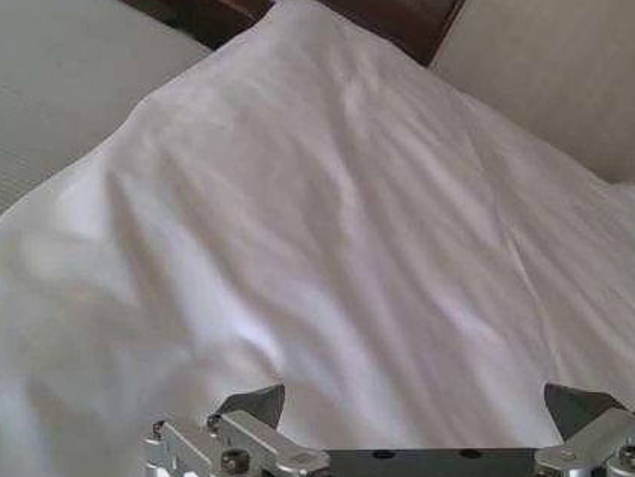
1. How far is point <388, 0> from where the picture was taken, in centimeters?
275.9 cm.
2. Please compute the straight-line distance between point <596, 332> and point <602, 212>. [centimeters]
53.0 cm.
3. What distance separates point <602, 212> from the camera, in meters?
1.039 m.
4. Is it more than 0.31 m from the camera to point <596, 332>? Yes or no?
Yes.
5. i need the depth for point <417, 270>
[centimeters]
50.6 cm.
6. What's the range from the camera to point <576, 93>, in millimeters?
3310 mm.
